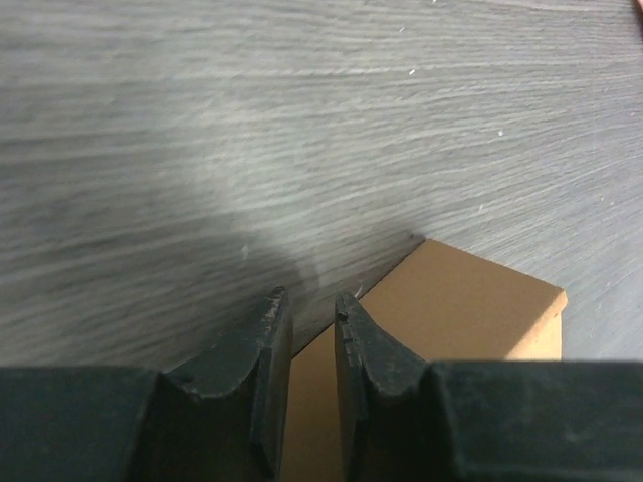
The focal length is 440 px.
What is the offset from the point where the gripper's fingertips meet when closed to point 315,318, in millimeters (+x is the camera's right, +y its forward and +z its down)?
(1, 17, 11)

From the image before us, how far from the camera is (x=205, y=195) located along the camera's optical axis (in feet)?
0.405

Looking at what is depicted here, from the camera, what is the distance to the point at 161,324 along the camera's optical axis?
12.8 centimetres

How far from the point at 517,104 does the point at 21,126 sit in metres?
0.195

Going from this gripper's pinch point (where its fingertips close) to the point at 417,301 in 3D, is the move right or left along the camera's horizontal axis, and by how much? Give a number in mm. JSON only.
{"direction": "right", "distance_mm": 39}

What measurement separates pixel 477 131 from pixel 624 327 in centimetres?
38.7

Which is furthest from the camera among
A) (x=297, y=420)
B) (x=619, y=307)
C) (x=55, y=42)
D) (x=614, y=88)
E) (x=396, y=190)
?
(x=619, y=307)

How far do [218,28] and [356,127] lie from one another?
0.183 feet

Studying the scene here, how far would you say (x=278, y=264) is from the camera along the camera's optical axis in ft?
0.484

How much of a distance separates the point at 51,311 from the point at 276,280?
0.067 metres

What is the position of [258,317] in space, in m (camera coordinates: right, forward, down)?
(-0.016, 0.109, 0.019)

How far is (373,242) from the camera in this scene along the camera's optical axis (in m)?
0.173

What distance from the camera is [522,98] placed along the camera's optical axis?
8.04 inches

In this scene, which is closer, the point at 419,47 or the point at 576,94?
the point at 419,47

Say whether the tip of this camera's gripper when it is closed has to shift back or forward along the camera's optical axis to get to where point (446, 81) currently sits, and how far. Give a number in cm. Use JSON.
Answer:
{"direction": "forward", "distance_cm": 2.0}

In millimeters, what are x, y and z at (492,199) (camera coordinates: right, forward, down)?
(85, 215, -21)

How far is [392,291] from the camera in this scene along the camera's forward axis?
172 mm

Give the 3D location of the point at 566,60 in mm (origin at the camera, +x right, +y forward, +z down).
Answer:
(122, 216, -90)

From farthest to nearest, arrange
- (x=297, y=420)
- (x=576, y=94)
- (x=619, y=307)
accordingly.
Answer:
(x=619, y=307)
(x=576, y=94)
(x=297, y=420)

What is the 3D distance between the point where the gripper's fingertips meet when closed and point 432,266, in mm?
56

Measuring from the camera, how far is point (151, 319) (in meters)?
0.125

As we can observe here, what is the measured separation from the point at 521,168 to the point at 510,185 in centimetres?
1.1

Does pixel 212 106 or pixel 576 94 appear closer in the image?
pixel 212 106

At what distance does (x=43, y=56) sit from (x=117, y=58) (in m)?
0.015

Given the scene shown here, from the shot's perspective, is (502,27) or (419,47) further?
(502,27)

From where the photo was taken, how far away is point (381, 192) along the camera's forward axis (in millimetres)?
166

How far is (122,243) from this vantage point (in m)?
0.113
